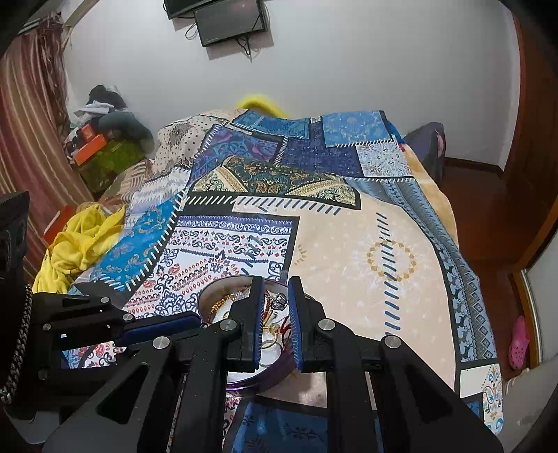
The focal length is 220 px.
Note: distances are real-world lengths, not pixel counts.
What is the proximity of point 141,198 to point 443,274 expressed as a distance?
2.211 feet

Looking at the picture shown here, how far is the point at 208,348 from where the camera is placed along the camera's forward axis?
0.064 metres

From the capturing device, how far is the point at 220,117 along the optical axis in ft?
2.011

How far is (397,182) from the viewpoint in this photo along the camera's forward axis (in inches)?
15.61

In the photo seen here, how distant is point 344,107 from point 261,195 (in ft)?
3.916

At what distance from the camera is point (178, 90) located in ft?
3.786

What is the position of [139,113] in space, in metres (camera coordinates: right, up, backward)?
(-1.046, 0.931, -1.282)

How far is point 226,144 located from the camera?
1.652 ft

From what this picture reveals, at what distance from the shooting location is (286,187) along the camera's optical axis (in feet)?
0.921

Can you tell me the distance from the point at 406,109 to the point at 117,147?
2.020 metres

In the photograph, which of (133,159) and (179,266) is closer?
(179,266)

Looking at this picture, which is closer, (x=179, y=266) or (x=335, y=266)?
(x=335, y=266)

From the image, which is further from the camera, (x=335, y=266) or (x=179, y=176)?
(x=179, y=176)

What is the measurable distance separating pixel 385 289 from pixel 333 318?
5.6 centimetres

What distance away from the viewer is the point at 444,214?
31.7 cm

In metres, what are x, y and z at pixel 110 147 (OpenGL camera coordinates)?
(-1.173, 0.606, -1.153)

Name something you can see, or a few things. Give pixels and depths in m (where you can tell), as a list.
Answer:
- silver ring (279, 300)
- screen (230, 17)
- wooden floor (488, 208)
- tin (216, 289): 0.185 m

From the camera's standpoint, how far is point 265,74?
1.043 meters
